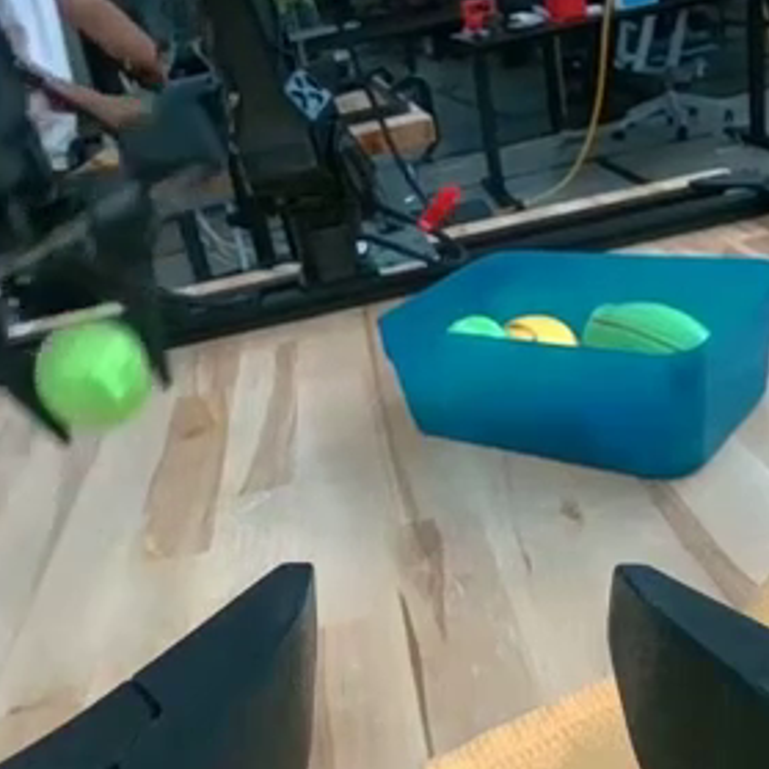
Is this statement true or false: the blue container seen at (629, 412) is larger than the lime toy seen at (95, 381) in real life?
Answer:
true
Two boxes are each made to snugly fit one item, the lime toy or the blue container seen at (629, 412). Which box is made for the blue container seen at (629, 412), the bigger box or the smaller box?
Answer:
the bigger box
